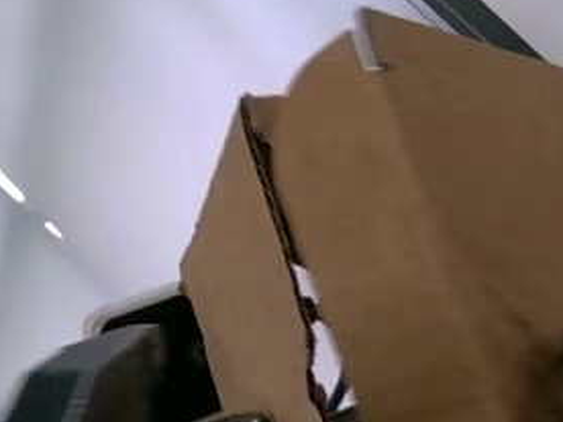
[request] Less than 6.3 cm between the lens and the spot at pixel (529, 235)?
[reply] No
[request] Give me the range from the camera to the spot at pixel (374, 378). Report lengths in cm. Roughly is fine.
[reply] 10 cm
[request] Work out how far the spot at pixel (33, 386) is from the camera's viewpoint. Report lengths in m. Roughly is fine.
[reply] 0.08 m
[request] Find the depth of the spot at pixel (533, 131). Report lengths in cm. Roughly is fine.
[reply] 12 cm
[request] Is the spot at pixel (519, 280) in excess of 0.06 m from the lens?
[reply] Yes
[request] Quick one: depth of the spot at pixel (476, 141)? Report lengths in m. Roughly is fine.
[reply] 0.11 m
